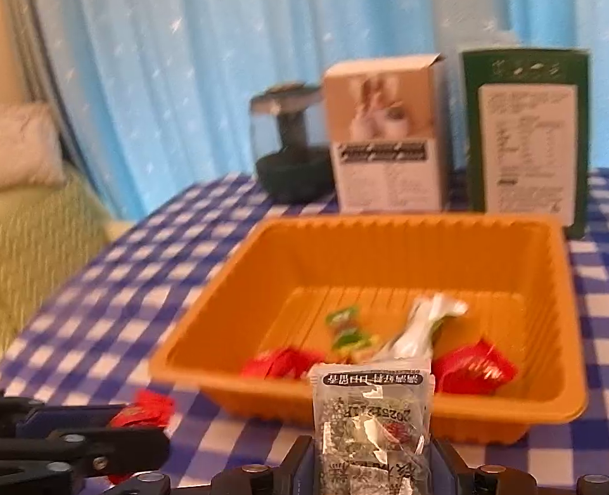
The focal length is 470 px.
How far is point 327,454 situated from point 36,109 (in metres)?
1.66

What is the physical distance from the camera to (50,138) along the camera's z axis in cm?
136.8

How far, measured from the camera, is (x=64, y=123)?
1433 mm

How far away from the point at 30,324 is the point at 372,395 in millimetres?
555

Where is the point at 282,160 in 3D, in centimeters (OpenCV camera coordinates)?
(-3.3, -12.6, 67.9)

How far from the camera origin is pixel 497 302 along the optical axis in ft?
1.24

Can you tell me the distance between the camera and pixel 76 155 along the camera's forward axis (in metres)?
1.48

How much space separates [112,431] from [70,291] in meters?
0.50

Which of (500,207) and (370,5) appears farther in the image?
(370,5)

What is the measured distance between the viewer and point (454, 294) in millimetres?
401

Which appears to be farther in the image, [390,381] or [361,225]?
[361,225]

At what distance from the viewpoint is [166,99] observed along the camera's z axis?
1.21 meters

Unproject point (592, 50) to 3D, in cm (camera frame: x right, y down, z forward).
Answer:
(41.1, -32.1, 57.8)

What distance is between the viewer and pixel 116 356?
0.44 meters

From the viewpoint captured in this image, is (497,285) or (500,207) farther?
(500,207)

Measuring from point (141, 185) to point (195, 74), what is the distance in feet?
1.57

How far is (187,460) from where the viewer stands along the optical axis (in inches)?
12.00
